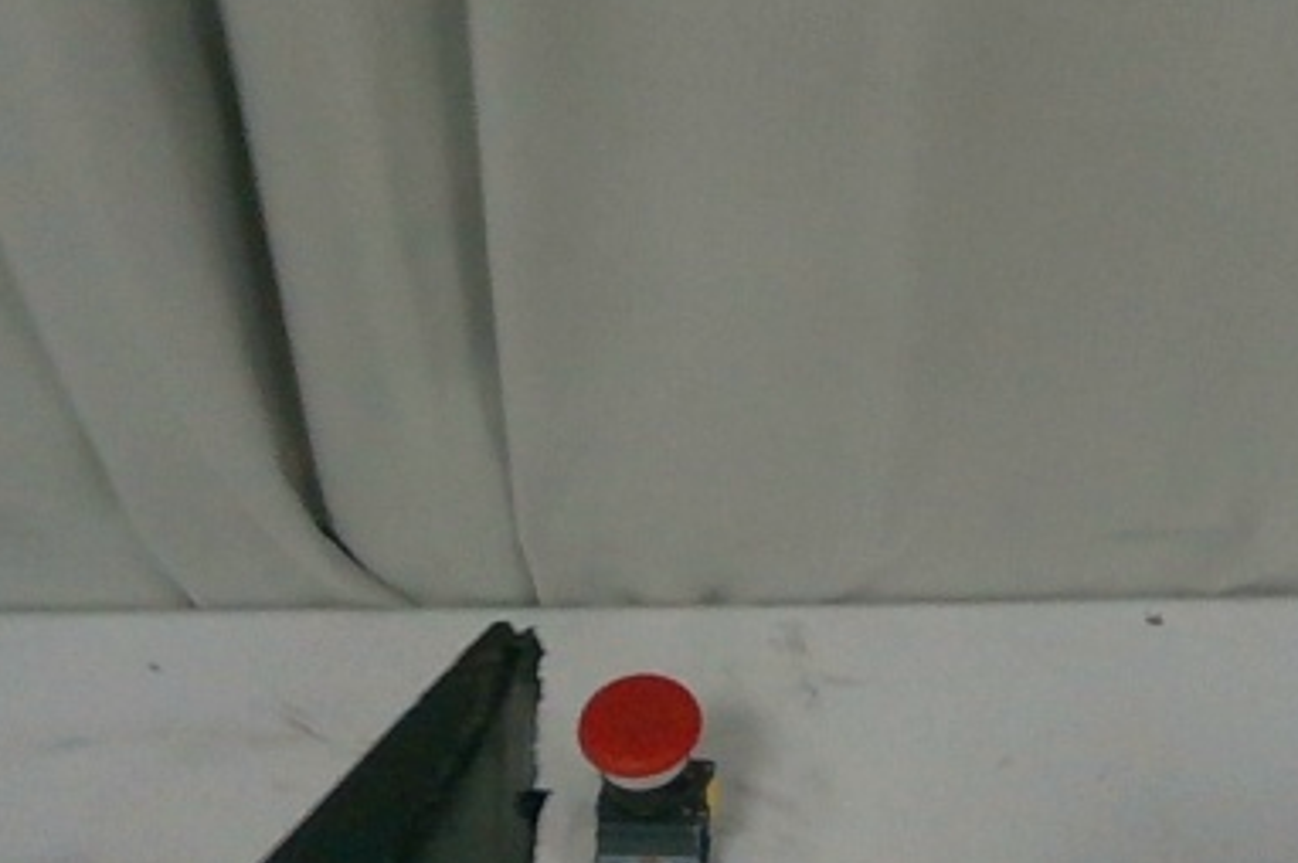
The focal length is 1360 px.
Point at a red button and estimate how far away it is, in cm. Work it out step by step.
Pixel: (643, 718)
Edges: (599, 769), (681, 687)
Apparent size = sqrt((681 - 599)^2 + (769 - 687)^2) = 116 px
Actual size ≈ 3.4 cm
Depth = focal length * actual size / apparent size = 1360 * 3.4 / 116 = 39.9 cm
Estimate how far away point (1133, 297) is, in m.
0.423
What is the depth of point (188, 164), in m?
0.390
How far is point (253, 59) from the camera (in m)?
0.363
